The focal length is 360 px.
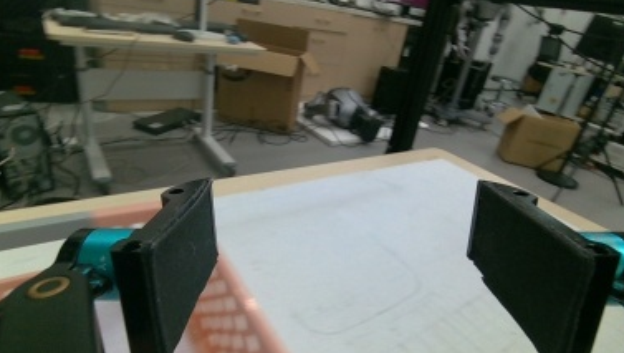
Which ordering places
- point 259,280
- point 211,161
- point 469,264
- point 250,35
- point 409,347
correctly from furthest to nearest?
point 250,35 → point 211,161 → point 469,264 → point 259,280 → point 409,347

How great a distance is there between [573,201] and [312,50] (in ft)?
6.960

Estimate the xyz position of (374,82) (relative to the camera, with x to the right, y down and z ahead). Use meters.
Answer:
(0.602, -0.907, 3.482)

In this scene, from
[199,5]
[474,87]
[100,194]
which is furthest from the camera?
[474,87]

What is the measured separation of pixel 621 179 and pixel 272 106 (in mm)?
2706

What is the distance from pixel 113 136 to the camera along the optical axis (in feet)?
6.546

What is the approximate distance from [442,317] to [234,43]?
1.521 m

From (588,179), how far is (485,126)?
43.02 inches

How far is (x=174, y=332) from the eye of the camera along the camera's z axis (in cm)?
7.1

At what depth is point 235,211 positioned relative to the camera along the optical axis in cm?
42.1

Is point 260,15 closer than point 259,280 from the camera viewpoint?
No

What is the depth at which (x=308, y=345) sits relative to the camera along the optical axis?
0.274 m

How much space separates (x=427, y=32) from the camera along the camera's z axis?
1362mm

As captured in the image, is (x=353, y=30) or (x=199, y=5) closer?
(x=199, y=5)

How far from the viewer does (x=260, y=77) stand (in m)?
2.331

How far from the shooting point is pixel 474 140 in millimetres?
3109

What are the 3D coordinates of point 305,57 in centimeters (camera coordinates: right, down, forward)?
(-4.5, -77.6, 235.6)

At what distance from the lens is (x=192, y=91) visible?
1945 mm

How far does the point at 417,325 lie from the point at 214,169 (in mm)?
1663

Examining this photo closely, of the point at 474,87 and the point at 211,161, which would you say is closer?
the point at 211,161

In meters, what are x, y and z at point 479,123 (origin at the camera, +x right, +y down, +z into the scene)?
(1.656, -0.525, 3.584)

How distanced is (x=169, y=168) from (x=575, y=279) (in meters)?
1.883

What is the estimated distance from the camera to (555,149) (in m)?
2.602
